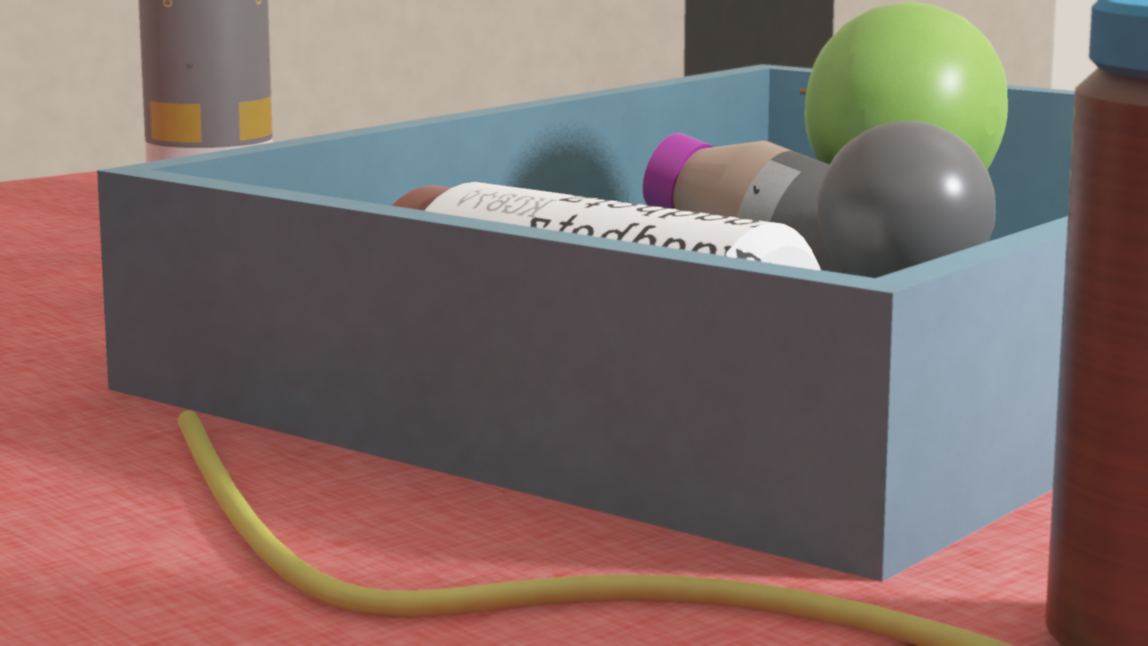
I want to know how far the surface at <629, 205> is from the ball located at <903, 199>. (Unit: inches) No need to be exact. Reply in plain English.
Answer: Close to 3 in.
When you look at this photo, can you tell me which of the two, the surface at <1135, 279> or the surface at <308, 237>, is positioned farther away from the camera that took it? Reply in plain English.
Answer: The surface at <308, 237> is further.
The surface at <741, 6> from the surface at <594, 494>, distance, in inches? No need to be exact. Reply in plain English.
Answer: Around 115 in.
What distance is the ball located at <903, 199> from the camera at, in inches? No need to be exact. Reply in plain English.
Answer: That's 26 in.
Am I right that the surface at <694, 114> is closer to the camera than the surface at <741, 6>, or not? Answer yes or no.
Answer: yes
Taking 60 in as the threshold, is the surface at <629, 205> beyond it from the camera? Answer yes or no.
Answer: no
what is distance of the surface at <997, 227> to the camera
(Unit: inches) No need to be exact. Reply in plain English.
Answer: It's about 37 in away.
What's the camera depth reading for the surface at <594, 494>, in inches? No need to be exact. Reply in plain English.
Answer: That's 23 in.
